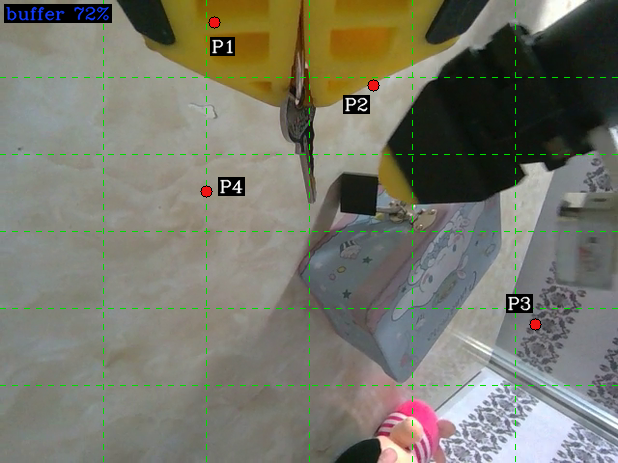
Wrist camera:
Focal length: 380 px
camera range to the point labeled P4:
22.5 cm
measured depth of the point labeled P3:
78.2 cm
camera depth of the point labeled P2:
28.8 cm
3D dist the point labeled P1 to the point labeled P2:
25.1 cm
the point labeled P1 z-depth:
5.9 cm
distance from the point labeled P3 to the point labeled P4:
80.4 cm
